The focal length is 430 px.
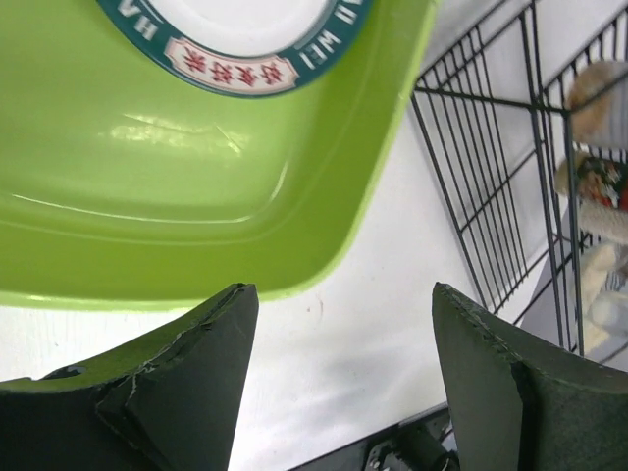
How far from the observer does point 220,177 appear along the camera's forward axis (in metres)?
0.333

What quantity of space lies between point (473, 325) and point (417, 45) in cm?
24.5

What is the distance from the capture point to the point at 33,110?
0.256 metres

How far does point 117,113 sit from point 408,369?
486 millimetres

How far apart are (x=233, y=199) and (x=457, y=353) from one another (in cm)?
26.3

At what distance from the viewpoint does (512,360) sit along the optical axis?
0.076 m

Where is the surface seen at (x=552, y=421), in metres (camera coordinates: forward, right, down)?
(0.058, 0.035, 0.027)

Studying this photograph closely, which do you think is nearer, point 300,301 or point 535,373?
point 535,373

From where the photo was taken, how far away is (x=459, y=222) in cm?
52.7

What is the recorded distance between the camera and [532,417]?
0.065m

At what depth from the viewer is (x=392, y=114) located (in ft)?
0.979

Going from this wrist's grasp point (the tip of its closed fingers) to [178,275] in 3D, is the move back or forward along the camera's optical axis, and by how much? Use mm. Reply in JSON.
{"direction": "forward", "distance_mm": 140}

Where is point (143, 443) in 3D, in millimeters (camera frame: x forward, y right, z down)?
(70, -27, 34)

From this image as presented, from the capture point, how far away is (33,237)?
262 millimetres

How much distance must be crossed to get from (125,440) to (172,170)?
0.883 feet

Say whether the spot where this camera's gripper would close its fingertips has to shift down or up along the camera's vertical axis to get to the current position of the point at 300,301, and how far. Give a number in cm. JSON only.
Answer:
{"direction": "down", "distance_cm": 4.7}

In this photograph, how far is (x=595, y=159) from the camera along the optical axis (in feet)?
1.018

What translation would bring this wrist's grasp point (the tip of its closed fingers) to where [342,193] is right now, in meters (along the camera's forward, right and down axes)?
(0.177, 0.012, -0.052)

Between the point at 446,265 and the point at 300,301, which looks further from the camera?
the point at 446,265

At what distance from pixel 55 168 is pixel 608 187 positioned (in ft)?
1.253

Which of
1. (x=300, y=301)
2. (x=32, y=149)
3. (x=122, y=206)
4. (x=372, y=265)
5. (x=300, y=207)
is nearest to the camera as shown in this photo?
(x=32, y=149)

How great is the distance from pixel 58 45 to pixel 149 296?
0.498 feet

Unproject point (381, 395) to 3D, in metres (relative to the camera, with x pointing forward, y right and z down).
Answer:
(0.580, 0.093, 0.221)

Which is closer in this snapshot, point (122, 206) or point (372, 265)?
point (122, 206)

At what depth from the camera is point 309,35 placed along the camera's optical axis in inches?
11.52

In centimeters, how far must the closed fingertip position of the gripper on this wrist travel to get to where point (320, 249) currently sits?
18.1

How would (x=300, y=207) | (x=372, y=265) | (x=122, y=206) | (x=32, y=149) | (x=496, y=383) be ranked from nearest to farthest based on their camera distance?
(x=496, y=383)
(x=32, y=149)
(x=122, y=206)
(x=300, y=207)
(x=372, y=265)
